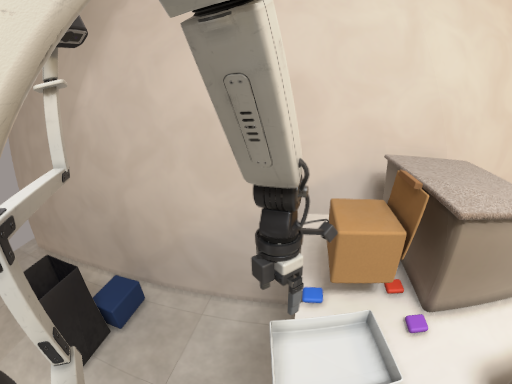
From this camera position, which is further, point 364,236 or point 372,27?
point 372,27

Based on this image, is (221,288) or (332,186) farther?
(221,288)

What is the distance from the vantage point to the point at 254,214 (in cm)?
136.7

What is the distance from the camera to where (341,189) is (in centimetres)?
121.8

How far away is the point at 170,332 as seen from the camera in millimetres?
1320

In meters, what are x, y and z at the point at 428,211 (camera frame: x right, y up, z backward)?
(0.493, -0.056, -0.580)

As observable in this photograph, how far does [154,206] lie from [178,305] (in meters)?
0.725

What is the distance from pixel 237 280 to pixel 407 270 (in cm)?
113.1

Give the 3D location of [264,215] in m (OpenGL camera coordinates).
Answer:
(0.011, -0.031, -0.327)

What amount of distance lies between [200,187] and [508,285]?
4.889ft

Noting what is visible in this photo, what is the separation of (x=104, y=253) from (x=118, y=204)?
1.970 ft

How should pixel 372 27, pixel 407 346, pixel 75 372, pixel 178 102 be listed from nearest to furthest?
pixel 75 372, pixel 407 346, pixel 372 27, pixel 178 102

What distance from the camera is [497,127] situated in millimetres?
882

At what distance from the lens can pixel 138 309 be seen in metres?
1.488

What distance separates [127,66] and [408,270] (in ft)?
5.646

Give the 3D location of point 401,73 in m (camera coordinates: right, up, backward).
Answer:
(0.709, 0.577, -0.951)

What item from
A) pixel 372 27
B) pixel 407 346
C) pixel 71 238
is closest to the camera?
pixel 407 346

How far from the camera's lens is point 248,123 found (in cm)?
21.8

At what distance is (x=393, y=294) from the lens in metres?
0.616

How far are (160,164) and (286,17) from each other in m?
1.070

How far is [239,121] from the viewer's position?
219 millimetres

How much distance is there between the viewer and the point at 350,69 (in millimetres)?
1006

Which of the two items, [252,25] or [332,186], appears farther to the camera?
[332,186]
